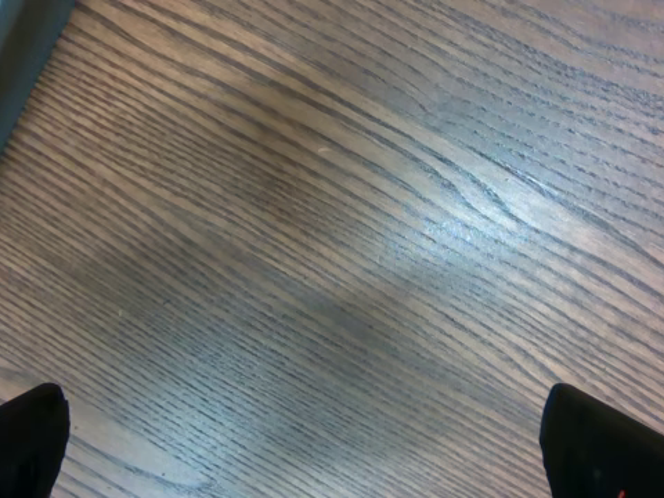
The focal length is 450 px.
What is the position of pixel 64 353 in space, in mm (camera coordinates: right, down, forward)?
(-111, 43, 177)

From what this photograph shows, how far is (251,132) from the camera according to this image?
16.6cm

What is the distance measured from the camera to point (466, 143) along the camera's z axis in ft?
0.541

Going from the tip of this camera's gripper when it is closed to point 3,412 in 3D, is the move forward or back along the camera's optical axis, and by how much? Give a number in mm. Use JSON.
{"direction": "back", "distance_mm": 21}

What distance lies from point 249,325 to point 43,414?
0.094m

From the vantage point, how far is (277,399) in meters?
0.177

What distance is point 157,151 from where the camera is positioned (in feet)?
0.548

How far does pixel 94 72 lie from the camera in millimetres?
164

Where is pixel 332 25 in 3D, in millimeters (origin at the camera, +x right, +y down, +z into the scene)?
(0, -80, 161)

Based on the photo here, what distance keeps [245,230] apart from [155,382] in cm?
7.3

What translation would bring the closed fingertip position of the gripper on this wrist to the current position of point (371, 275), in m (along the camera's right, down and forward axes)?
(0.023, -0.024, 0.076)

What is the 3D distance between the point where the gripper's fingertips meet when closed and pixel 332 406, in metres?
0.087

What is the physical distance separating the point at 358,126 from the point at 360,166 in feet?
0.047

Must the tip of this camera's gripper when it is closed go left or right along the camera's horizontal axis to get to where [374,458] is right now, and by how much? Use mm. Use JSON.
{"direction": "right", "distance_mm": 25}

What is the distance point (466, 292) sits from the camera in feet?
0.560

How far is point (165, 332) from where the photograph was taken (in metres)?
0.175

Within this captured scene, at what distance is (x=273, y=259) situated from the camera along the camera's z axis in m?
0.171

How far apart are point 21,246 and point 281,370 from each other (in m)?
0.117

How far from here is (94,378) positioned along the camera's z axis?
0.178 meters

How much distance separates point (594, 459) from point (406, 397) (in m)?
0.104

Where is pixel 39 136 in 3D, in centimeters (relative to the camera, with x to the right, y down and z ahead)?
(-11.5, -4.4, 16.7)

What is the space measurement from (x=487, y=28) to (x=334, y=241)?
0.302 ft
